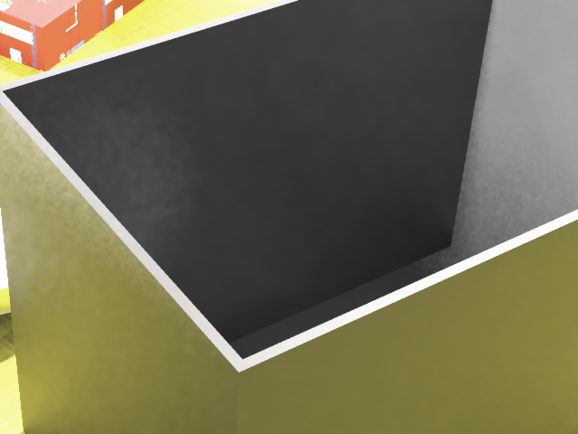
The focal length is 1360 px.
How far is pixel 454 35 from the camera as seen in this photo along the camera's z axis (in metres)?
0.749

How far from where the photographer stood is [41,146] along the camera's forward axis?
0.560 metres

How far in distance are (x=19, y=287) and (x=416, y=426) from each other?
8.21 inches

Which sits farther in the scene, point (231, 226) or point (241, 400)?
point (231, 226)

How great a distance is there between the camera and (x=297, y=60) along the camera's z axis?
2.253 ft

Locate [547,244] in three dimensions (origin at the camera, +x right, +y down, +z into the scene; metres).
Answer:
(0.103, 0.011, 0.540)

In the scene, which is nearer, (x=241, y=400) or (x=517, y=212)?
(x=241, y=400)

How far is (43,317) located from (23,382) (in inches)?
3.12

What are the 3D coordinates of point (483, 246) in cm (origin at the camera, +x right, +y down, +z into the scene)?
(11.9, 1.8, 83.4)

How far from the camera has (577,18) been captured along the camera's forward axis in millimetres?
699

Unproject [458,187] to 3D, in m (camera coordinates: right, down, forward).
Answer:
(0.104, -0.018, 0.832)

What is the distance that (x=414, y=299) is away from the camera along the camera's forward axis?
1.660 ft

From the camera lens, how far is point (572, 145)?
73.5cm

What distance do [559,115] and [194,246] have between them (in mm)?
209

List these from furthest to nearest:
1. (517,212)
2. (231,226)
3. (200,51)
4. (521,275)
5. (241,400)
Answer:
1. (517,212)
2. (231,226)
3. (200,51)
4. (521,275)
5. (241,400)

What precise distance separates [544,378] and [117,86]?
0.768 ft

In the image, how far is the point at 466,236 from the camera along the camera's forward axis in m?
0.846

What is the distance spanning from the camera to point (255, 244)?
0.749 metres

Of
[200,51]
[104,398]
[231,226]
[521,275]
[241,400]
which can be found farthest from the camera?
[231,226]

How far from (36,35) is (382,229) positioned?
0.321 meters

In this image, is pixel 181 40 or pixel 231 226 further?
pixel 231 226

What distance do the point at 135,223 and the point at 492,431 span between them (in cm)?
20.8

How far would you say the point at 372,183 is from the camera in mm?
780
